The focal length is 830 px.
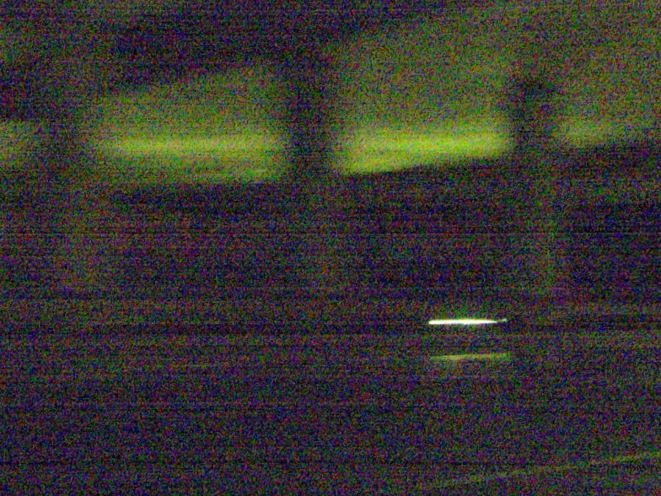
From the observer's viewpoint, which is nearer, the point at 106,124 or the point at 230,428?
the point at 230,428

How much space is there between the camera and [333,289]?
40.9ft

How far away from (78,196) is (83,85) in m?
1.36

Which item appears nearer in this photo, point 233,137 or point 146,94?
point 146,94

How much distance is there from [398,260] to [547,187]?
30938 millimetres

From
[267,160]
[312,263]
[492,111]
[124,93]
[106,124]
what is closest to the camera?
[106,124]

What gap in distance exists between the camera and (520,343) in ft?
42.3

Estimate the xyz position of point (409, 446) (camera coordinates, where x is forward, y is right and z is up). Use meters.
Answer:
(7.51, 0.69, -1.72)

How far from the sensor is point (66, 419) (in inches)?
321

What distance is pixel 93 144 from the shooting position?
10397mm

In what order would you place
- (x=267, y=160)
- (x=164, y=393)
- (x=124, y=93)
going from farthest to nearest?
(x=267, y=160) > (x=124, y=93) > (x=164, y=393)

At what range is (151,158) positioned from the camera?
950 inches

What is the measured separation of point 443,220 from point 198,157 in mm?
25704

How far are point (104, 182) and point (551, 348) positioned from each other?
23.6ft

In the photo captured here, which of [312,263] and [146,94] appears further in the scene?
[146,94]

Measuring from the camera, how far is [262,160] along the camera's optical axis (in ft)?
85.6

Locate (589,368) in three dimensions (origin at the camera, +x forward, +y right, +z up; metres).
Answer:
(15.47, 4.62, -2.10)

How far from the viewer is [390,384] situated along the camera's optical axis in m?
11.9

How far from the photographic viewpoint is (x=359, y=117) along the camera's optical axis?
18.8 metres

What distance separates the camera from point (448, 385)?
12112mm

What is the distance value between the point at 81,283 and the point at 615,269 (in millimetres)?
46169

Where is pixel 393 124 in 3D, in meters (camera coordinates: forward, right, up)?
(19.86, 1.41, 2.76)

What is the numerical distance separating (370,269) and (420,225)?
237 inches
